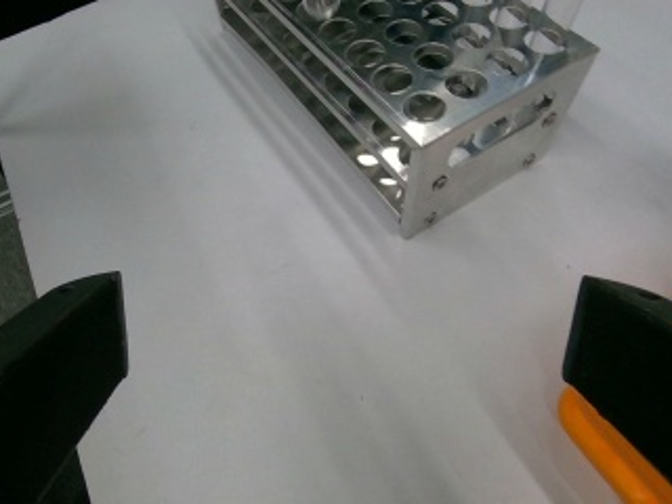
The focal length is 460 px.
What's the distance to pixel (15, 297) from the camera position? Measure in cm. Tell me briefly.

I'd estimate 99.7 cm.

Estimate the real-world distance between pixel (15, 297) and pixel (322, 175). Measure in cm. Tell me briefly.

roughly 103.6 cm

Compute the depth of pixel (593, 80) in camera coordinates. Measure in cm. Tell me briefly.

The depth is 30.7 cm.

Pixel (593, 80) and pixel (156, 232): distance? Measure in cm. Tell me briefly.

Close to 29.3 cm.

